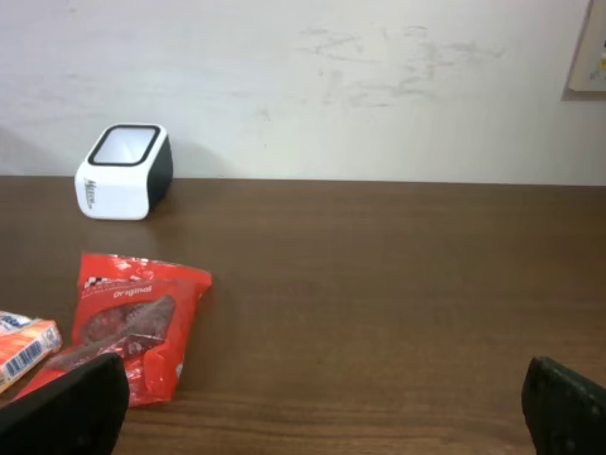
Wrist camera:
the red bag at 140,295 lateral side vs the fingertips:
Left
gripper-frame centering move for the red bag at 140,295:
Left by 149 mm, down by 117 mm
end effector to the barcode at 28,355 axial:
154 mm
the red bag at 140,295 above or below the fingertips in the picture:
Above
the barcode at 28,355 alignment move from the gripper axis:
Left by 213 mm, down by 135 mm
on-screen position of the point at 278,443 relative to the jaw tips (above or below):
Below
